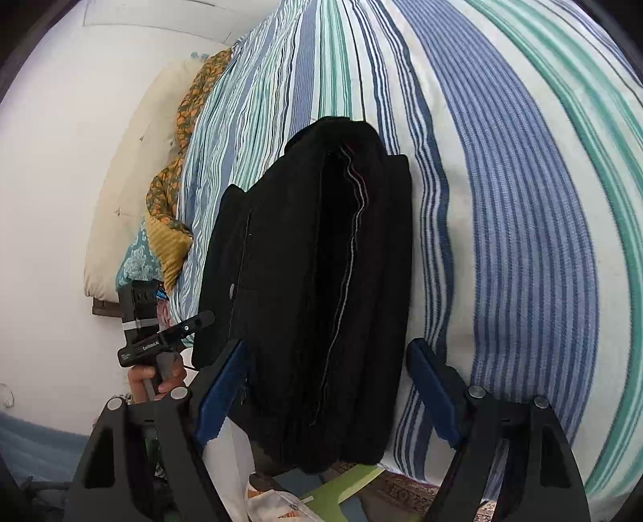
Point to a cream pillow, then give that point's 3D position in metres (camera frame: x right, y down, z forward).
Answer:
(128, 181), at (-0.900, -0.429, 0.795)

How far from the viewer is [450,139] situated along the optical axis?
118 mm

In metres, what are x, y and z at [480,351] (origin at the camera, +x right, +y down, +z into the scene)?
(0.074, 0.036, 0.098)

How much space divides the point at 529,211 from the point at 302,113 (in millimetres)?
284

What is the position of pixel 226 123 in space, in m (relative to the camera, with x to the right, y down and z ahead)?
(-0.291, -0.442, 0.579)

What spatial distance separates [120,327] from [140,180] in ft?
2.28

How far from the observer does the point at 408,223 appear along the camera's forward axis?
129 millimetres

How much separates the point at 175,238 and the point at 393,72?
70.7 cm

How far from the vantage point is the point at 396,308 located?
0.402ft

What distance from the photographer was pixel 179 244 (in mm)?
646

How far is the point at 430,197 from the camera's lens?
0.13 meters

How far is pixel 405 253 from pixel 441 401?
3.05 inches

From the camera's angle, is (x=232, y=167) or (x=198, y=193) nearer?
(x=232, y=167)

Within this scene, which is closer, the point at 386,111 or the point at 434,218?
the point at 434,218

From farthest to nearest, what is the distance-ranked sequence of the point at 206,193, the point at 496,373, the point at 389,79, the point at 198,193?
1. the point at 198,193
2. the point at 206,193
3. the point at 389,79
4. the point at 496,373

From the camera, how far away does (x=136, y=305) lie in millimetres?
232

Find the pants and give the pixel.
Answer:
(314,281)

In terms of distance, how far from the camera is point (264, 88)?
39.8 cm

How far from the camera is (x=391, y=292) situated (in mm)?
124
